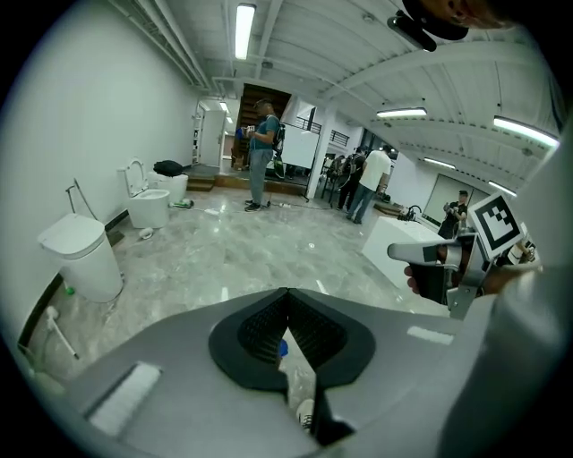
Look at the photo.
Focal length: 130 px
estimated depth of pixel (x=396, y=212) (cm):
482.5
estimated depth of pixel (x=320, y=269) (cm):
129.7
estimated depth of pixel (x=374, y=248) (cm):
156.2
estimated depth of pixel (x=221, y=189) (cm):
285.6
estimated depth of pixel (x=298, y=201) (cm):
322.4
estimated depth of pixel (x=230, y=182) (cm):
303.9
